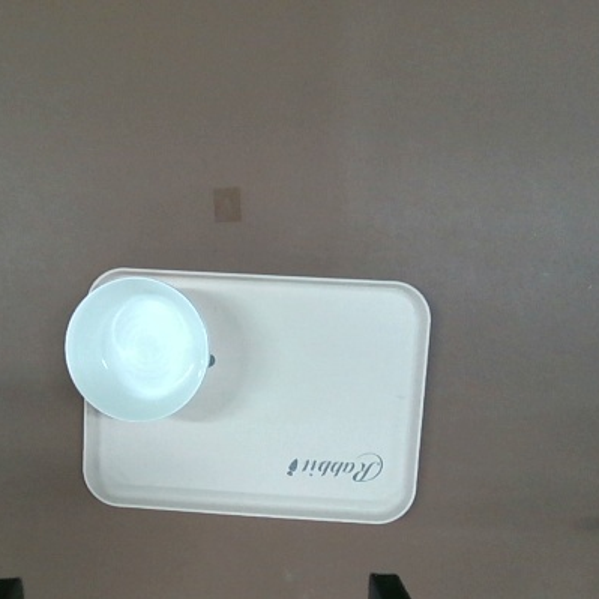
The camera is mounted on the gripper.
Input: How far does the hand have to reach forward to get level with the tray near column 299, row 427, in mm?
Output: 366 mm
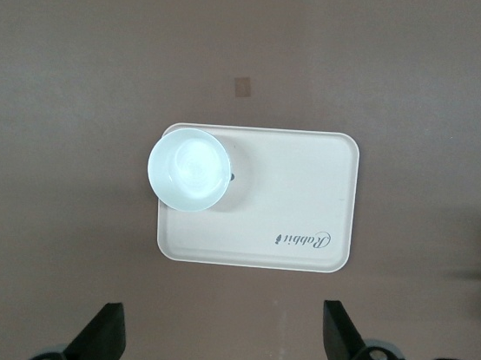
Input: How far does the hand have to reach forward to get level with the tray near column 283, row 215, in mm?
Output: 367 mm
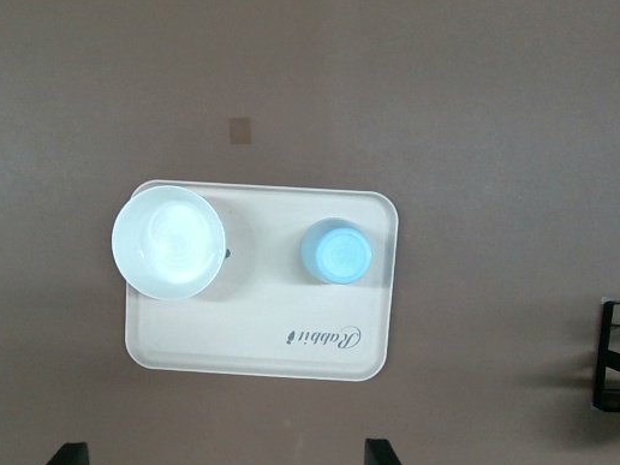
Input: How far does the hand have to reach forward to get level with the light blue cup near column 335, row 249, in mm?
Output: 287 mm
